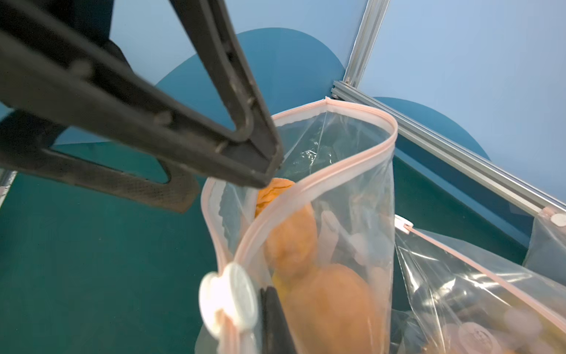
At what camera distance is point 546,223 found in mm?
407

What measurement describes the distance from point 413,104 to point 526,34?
0.194m

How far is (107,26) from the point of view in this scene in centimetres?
7.2

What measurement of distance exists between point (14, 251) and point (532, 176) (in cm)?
73.0

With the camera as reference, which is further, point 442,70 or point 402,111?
point 402,111

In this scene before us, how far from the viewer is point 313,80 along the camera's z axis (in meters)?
0.642

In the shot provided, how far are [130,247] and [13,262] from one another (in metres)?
0.112

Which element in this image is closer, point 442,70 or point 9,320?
point 9,320

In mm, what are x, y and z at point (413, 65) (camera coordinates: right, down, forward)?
(290, -236, 586)

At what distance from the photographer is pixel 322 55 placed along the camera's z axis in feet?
2.025

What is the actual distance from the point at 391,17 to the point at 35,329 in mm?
794

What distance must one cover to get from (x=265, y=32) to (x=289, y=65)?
0.303 ft

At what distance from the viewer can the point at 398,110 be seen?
624mm

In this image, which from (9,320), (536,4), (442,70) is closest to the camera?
(9,320)

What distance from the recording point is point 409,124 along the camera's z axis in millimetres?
571

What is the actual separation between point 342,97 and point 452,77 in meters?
0.236

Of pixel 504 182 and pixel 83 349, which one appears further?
pixel 504 182

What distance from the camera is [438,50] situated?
543 millimetres

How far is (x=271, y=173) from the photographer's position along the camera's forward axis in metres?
0.088

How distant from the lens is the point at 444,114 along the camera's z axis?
0.548 m

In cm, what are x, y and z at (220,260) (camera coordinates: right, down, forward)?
(-2.5, 3.0, 9.6)

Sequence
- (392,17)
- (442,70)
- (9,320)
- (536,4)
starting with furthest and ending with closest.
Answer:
(392,17) → (442,70) → (536,4) → (9,320)

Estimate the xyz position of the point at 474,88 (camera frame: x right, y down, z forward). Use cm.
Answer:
(35.6, -15.6, 50.2)
